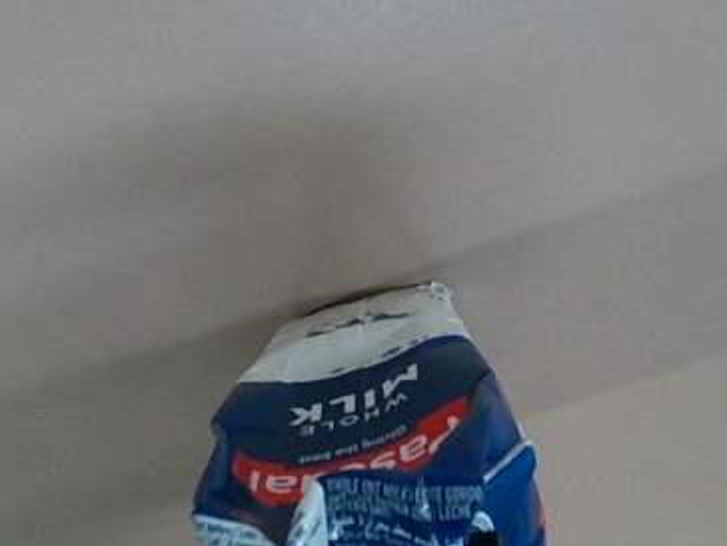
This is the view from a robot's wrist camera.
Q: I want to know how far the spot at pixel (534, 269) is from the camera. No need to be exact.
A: 283 mm
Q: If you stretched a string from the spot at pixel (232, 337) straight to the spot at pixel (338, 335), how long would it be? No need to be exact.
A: 107 mm
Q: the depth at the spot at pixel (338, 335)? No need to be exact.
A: 190 mm
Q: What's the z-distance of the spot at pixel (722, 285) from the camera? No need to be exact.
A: 285 mm
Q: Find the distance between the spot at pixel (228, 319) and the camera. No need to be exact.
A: 285 mm
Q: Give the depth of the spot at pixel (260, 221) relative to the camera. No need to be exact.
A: 276 mm
